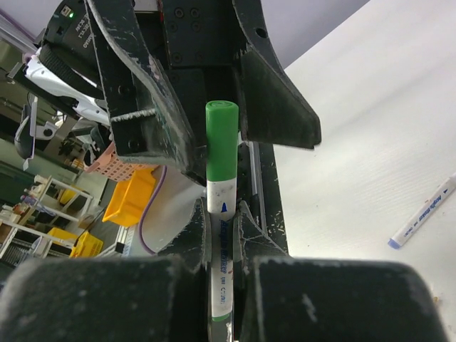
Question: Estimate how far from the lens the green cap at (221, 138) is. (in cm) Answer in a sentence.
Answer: From the viewpoint of this photo, the green cap at (221, 138) is 10.2 centimeters away.

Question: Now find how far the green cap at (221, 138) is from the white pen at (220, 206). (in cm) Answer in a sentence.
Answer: Between the white pen at (220, 206) and the green cap at (221, 138), the distance is 3.1 centimeters.

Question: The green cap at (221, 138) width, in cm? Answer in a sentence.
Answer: To grasp the green cap at (221, 138), the gripper must open about 1.1 centimeters.

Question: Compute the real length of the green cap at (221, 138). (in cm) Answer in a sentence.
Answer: The physical length of the green cap at (221, 138) comes to roughly 3.1 centimeters.

